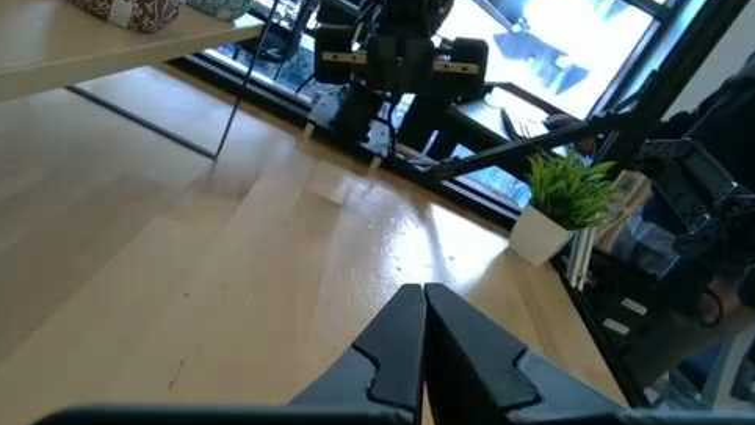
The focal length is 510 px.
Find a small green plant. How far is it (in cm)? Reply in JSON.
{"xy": [575, 190], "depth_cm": 66.0}
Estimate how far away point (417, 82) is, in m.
0.55
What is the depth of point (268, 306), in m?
0.37
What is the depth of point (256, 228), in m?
0.45
